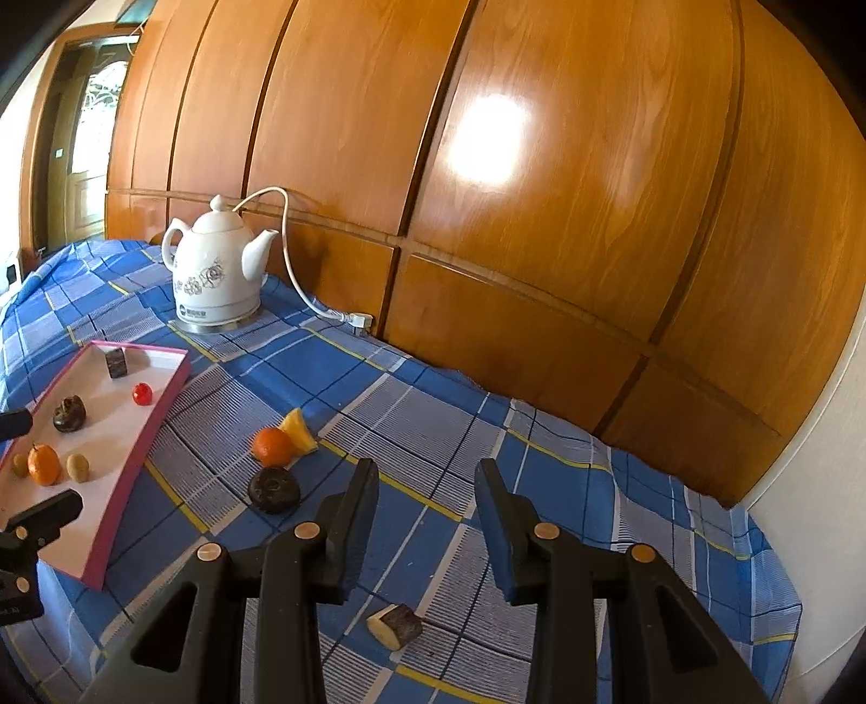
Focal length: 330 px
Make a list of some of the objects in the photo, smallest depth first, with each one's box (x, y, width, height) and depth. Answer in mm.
dark brown mushroom: [247, 467, 53, 47]; 244 mm
red cherry tomato: [132, 383, 21, 23]; 265 mm
orange fruit: [251, 427, 47, 40]; 269 mm
white ceramic kettle: [162, 195, 117, 132]; 374 mm
brown wood piece: [384, 256, 255, 173]; 466 mm
brown wood piece: [243, 213, 152, 121]; 516 mm

